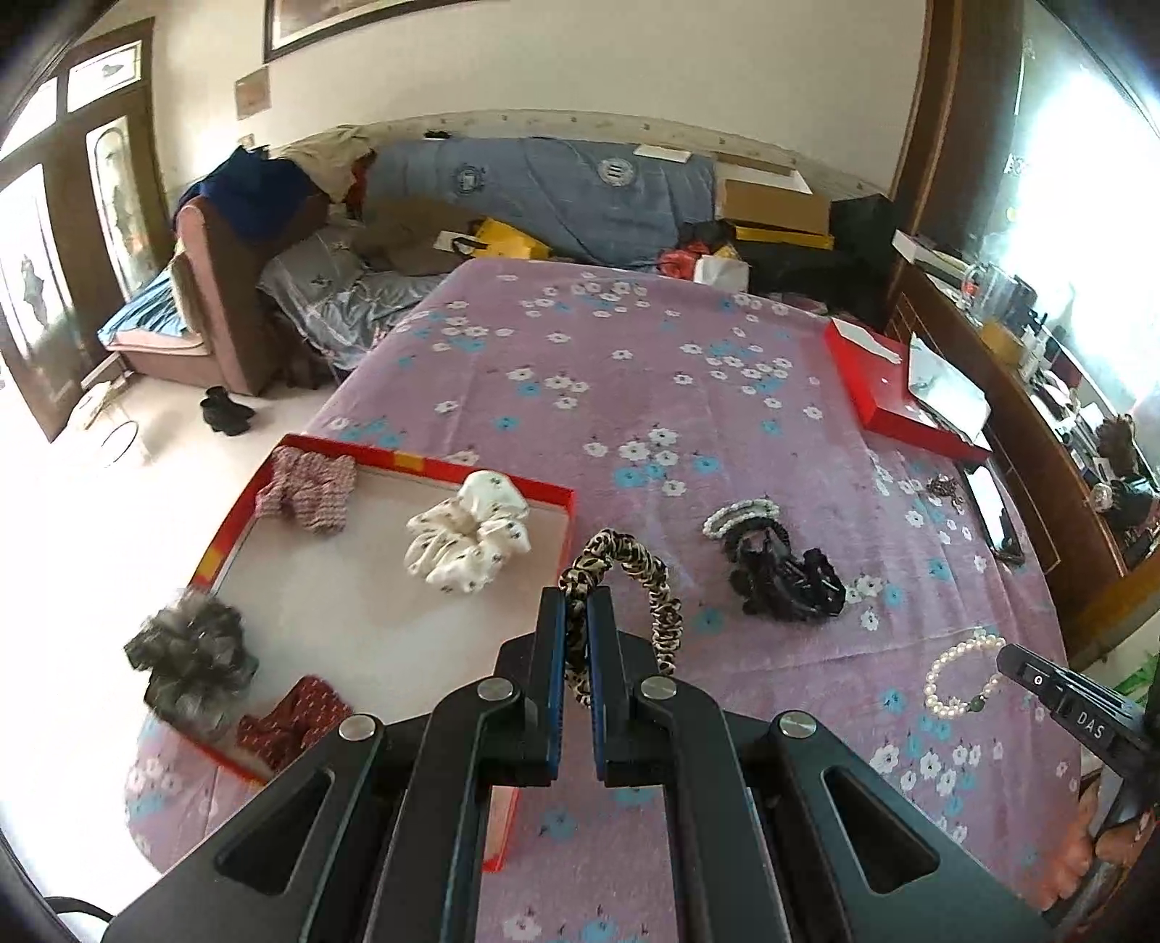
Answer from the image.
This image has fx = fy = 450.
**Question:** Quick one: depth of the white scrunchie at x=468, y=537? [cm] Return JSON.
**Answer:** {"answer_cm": 29.2}

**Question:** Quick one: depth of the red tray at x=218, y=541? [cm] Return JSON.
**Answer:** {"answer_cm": 26.2}

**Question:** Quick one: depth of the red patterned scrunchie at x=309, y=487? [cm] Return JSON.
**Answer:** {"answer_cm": 29.4}

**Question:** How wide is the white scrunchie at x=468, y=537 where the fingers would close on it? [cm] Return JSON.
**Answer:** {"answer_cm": 9.3}

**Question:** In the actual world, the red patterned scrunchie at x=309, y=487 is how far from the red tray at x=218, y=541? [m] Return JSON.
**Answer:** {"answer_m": 0.093}

